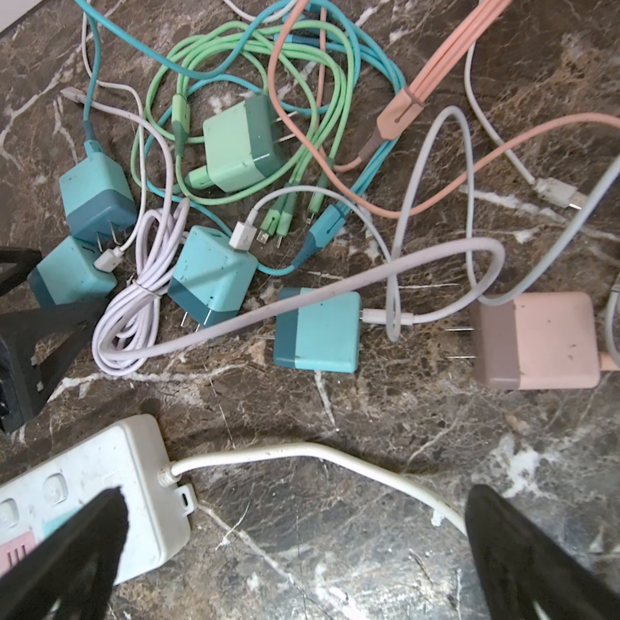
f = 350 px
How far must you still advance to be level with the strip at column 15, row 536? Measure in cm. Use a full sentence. For the fingertips to be even with the strip at column 15, row 536, the arm must advance 7.3cm.
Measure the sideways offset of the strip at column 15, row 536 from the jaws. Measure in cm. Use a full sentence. The horizontal offset in the image from the tool tip to the strip at column 15, row 536 is 17.4cm to the left.
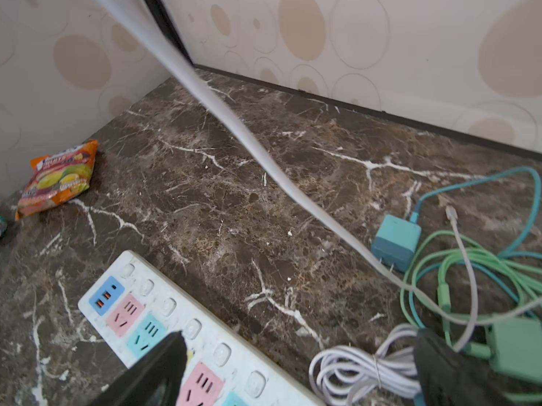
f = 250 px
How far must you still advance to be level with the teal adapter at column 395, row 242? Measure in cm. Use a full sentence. For the fingertips to be even with the teal adapter at column 395, row 242, the arm must advance 15.3cm.
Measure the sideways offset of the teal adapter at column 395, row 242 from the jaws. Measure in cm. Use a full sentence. The horizontal offset in the image from the tool tip to the teal adapter at column 395, row 242 is 10.5cm to the right.
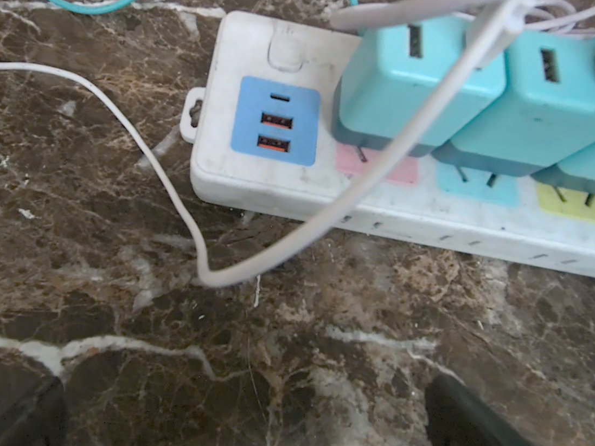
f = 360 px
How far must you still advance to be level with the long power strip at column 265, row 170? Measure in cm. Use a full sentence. For the fingertips to be even with the long power strip at column 265, row 170, the arm must advance 6.8cm.
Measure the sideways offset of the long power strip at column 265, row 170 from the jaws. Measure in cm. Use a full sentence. The horizontal offset in the image from the tool tip to the long power strip at column 265, row 170 is 0.9cm to the right.
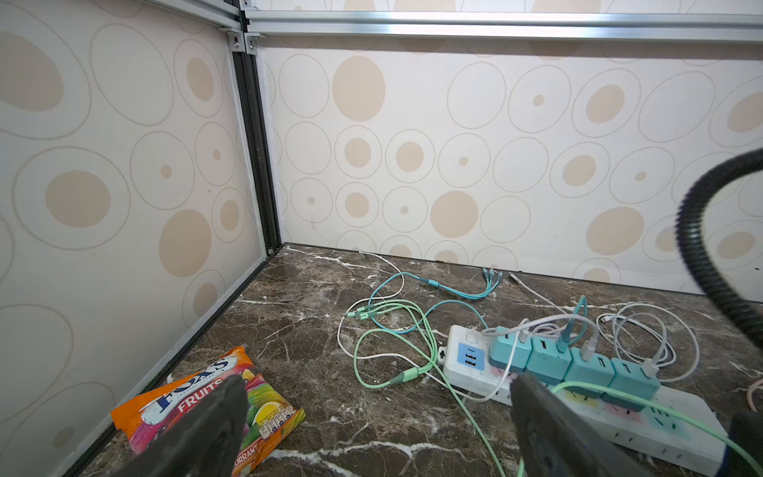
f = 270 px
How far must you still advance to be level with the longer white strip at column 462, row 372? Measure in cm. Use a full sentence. For the fingertips to be even with the longer white strip at column 462, row 372, the arm must advance 17.0cm.
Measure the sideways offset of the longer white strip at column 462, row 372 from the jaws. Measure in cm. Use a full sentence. The horizontal offset in the image from the tool tip to the longer white strip at column 462, row 372 is 11.0cm to the right.
